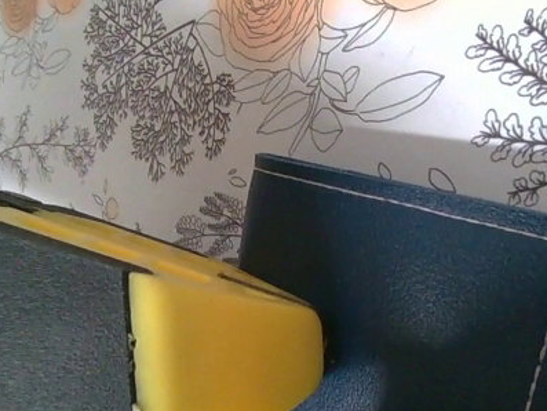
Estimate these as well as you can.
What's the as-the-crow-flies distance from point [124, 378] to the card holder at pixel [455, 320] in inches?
Just about 2 inches.
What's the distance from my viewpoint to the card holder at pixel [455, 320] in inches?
It's about 3 inches away.
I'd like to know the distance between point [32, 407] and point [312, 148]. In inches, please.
Estimated: 3 inches.
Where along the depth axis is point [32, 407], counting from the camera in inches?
Around 3 inches.
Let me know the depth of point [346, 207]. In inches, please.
It's roughly 4 inches from the lens.
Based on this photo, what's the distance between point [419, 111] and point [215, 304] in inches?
They're about 2 inches apart.
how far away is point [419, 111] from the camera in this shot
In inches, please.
It's roughly 4 inches from the lens.
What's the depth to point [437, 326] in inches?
The camera is 3 inches from point [437, 326].
